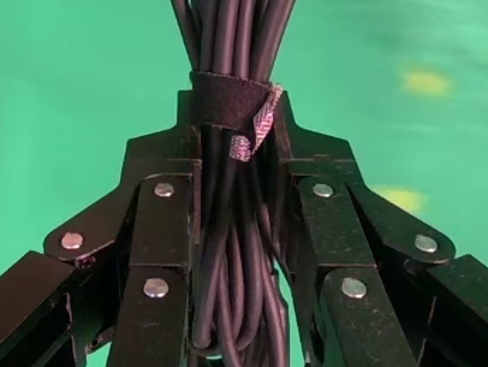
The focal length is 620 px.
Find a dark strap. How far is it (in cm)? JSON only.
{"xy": [229, 99], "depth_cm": 14.0}
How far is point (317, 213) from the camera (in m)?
0.112
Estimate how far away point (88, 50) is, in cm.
32.8
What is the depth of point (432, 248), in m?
0.106
